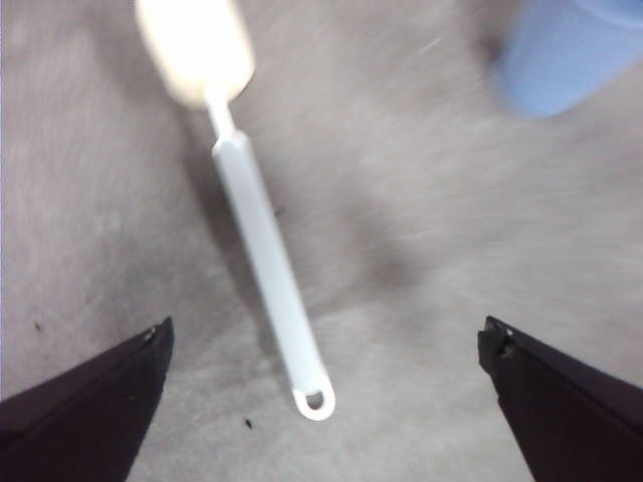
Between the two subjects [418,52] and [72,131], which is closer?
[72,131]

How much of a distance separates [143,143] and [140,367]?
0.216 metres

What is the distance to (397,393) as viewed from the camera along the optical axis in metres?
0.255

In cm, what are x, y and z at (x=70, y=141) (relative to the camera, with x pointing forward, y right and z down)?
(28.6, -16.1, -6.3)

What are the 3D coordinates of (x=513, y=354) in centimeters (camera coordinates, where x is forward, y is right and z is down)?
(11.4, 4.6, 2.8)

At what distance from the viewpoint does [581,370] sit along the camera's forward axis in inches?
3.86

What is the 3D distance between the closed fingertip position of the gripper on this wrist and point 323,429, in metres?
0.135

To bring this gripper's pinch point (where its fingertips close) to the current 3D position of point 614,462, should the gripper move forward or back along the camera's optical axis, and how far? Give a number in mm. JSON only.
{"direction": "back", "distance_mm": 50}

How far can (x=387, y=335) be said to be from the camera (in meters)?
0.265

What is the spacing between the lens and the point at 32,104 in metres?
0.292

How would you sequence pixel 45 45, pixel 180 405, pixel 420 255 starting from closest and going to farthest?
pixel 180 405 < pixel 420 255 < pixel 45 45

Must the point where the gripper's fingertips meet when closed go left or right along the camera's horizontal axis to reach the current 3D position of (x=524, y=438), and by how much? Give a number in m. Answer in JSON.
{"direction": "right", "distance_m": 0.048}

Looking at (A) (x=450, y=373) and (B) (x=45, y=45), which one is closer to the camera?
(A) (x=450, y=373)

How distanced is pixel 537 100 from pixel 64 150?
0.303 meters

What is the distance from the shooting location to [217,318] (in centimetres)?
26.0

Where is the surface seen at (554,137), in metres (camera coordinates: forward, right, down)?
(0.322, 0.158, -0.074)

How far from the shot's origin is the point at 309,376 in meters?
0.246

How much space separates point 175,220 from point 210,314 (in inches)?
2.45

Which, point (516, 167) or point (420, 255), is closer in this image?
point (420, 255)

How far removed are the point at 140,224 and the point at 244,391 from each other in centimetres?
11.6

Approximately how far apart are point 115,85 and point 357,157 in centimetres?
16.6

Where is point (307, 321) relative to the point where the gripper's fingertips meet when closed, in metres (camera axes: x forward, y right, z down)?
(0.123, -0.012, 0.018)

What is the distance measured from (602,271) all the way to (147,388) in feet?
0.925

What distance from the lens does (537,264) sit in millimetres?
289

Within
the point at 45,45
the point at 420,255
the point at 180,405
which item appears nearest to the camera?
the point at 180,405

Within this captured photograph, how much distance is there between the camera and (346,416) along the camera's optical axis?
0.249 meters

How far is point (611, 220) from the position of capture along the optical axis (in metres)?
0.304
